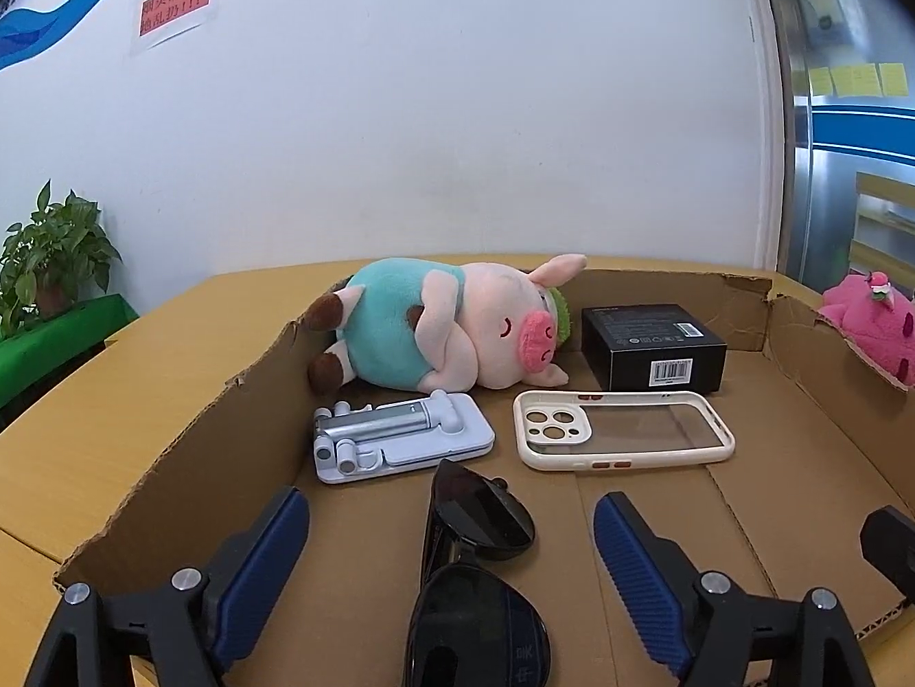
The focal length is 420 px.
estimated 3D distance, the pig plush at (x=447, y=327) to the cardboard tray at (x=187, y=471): 18 centimetres
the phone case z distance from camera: 27 centimetres
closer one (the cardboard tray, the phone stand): The cardboard tray
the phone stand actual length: 11 centimetres
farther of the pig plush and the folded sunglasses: The pig plush
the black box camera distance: 28 centimetres
